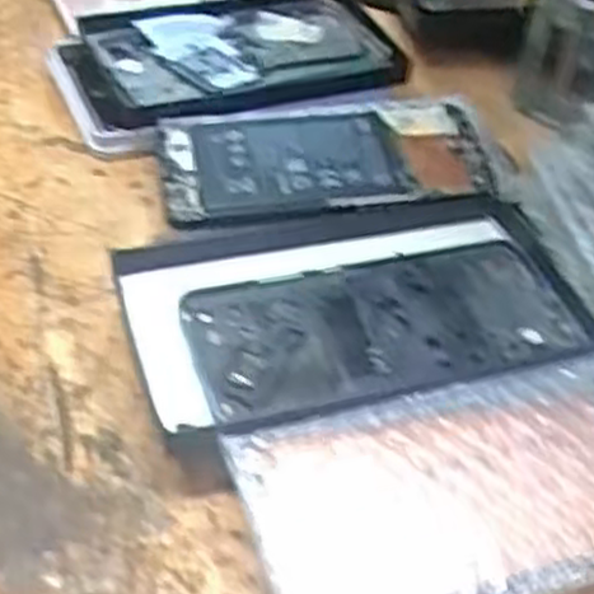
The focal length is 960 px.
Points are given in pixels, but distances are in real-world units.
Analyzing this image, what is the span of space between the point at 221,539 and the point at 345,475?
2.05 inches

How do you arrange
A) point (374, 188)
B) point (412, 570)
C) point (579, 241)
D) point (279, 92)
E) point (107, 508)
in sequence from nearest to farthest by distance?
1. point (412, 570)
2. point (107, 508)
3. point (579, 241)
4. point (374, 188)
5. point (279, 92)

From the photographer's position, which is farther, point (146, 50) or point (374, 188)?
point (146, 50)

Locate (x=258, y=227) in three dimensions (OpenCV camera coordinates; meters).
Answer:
(-0.018, -0.032, 0.446)

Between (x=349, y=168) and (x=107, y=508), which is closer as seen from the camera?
(x=107, y=508)

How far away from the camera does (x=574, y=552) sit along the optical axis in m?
0.332

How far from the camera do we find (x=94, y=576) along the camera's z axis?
33.9 cm

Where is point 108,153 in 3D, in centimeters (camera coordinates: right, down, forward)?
(-10.0, -7.6, 51.3)

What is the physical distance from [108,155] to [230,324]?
0.159 meters

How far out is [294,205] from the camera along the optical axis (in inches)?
17.88

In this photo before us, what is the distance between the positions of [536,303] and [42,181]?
253mm

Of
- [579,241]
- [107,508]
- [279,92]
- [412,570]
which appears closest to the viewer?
[412,570]

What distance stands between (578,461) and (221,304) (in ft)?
0.515

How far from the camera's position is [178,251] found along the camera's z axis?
0.431m

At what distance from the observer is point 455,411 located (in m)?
0.372

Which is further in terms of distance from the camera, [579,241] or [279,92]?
[279,92]

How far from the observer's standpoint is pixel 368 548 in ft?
1.070

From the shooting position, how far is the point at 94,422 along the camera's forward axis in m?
0.388

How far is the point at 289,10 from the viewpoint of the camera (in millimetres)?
585

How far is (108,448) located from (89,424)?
0.016 metres

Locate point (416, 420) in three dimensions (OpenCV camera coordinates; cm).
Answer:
(4.6, 4.7, 36.7)

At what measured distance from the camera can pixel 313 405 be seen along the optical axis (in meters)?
0.368

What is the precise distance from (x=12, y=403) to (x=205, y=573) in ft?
0.358
